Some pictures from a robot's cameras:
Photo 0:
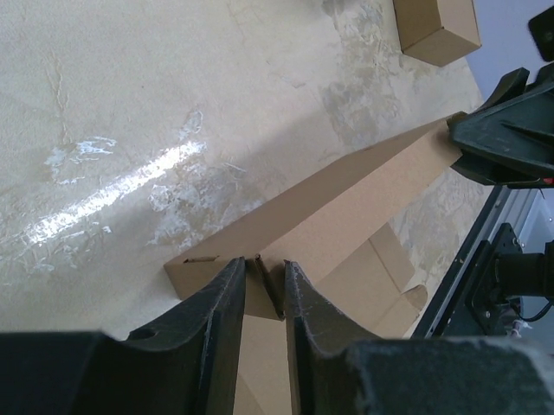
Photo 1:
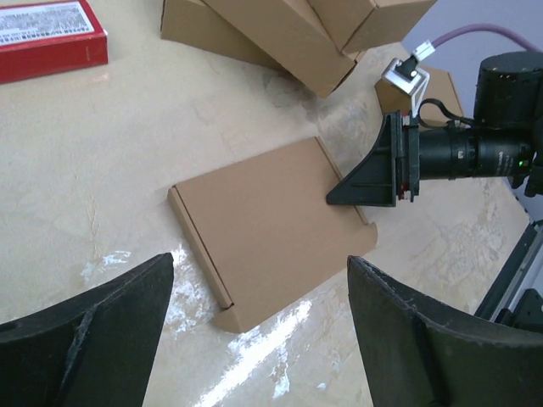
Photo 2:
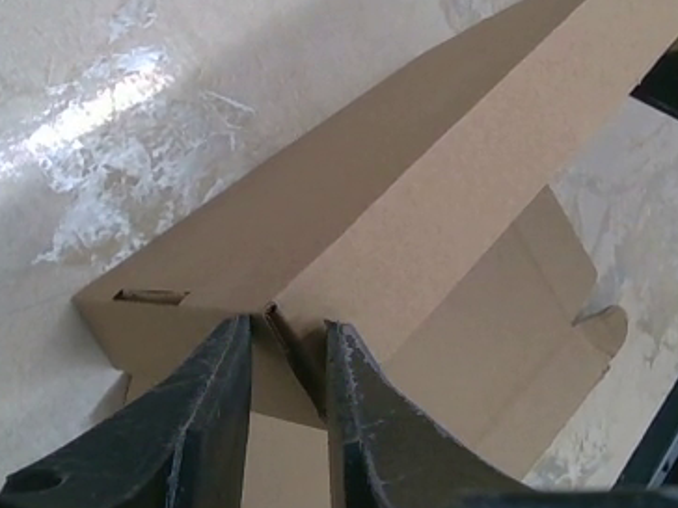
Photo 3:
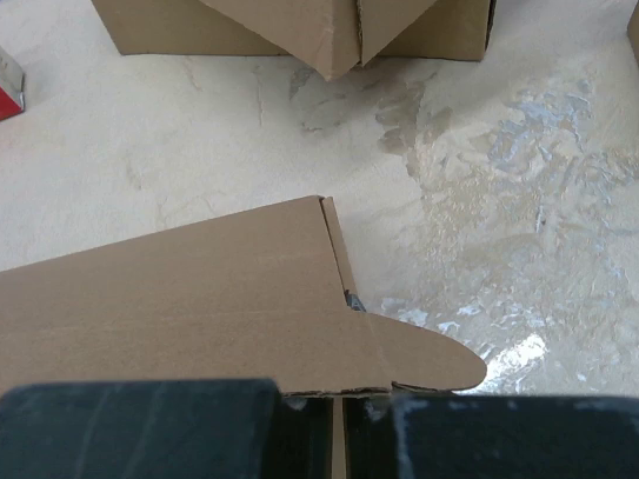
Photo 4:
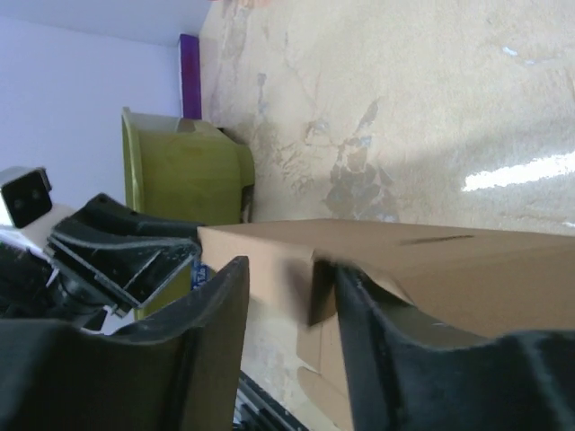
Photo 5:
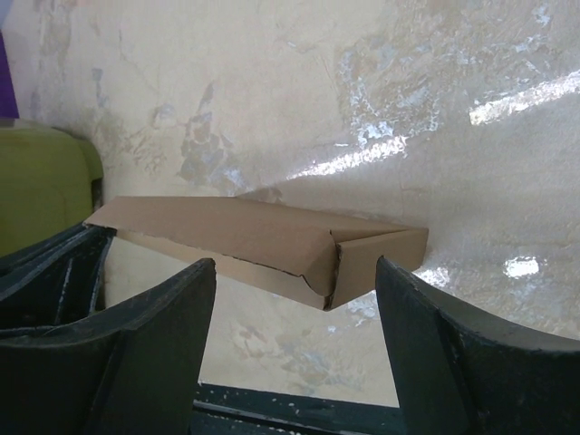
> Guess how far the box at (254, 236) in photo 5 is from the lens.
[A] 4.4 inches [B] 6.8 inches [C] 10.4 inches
[B]
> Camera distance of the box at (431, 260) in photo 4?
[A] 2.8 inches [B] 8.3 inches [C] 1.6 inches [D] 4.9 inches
[D]
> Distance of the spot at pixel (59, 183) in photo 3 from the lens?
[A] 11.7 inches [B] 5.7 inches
[A]
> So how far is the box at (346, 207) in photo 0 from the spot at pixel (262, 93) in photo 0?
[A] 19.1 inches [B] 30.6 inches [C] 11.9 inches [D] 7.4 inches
[D]
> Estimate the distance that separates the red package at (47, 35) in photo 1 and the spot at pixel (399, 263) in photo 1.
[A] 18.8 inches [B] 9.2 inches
[A]
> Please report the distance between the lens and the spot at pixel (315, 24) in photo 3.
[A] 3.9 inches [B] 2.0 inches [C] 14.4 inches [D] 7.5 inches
[D]
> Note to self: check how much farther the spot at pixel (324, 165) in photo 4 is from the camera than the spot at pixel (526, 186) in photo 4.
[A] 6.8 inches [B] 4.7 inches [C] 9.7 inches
[A]
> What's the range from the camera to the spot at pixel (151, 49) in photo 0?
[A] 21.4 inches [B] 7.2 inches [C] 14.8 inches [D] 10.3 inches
[D]
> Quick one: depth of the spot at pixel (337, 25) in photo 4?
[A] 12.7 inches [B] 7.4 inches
[A]
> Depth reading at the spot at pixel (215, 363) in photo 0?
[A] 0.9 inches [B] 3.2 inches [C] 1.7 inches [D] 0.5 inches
[B]
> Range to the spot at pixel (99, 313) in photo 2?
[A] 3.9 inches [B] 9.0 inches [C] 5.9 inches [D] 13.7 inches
[B]
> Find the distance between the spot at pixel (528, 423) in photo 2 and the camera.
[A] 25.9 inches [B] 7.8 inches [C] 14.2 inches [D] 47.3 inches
[C]
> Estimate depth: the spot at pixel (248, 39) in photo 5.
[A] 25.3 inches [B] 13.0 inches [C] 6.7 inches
[B]
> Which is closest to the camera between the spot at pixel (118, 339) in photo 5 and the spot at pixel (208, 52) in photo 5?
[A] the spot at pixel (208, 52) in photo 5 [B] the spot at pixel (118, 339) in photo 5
[B]
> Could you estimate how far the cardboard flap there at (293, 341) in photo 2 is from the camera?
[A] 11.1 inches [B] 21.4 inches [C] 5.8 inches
[C]
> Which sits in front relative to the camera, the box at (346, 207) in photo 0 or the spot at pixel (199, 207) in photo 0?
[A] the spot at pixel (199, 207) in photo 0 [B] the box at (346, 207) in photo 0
[B]
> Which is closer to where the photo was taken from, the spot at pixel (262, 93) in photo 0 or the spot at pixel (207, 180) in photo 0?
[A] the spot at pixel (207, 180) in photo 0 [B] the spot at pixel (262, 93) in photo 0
[A]
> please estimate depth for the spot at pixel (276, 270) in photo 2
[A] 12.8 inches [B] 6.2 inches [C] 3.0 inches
[B]
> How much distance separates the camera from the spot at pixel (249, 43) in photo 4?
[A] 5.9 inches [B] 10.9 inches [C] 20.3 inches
[C]
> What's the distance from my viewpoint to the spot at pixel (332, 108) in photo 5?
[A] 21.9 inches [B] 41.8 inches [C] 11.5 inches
[C]
